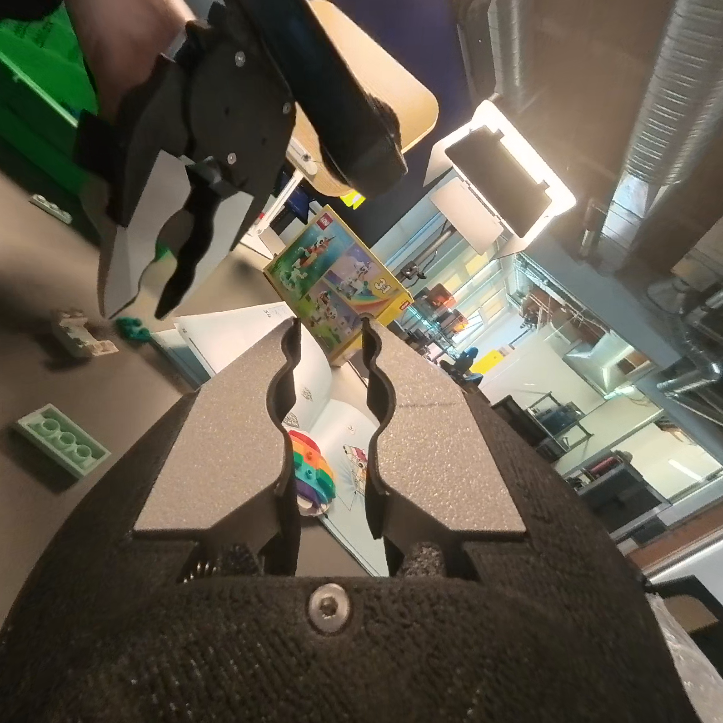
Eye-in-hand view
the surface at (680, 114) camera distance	2.272 m
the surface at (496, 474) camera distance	0.076 m
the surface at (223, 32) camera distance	0.145 m
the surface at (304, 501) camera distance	0.230 m
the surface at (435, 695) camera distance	0.044 m
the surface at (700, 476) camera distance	5.205 m
